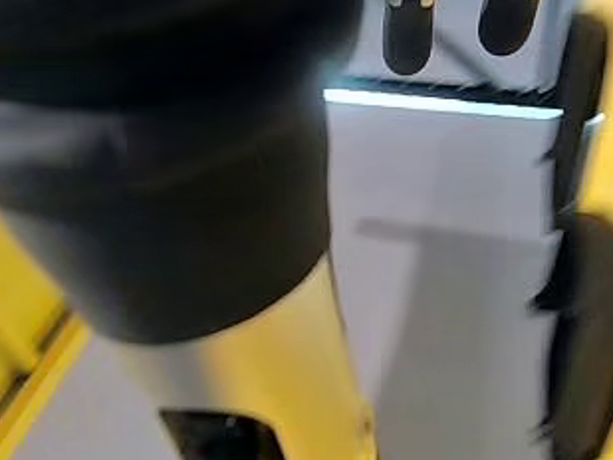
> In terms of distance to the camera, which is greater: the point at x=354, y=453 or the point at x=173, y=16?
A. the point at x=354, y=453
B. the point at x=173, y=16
A
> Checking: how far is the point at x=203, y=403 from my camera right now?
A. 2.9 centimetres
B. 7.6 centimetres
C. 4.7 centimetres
B
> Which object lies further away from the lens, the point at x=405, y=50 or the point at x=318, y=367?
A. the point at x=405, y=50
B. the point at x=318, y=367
A
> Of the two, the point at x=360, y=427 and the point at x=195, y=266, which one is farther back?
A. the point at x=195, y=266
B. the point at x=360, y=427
B
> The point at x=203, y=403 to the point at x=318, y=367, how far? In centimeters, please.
1.4 centimetres.
